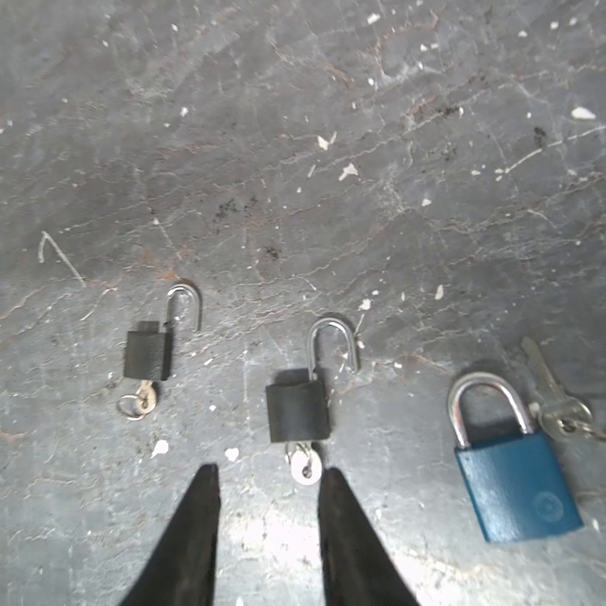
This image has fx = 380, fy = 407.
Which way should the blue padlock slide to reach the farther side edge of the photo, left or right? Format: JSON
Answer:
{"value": "left"}
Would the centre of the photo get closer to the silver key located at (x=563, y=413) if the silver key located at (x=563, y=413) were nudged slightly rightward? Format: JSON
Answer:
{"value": "no"}
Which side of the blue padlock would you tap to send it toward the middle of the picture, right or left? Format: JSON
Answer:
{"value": "right"}
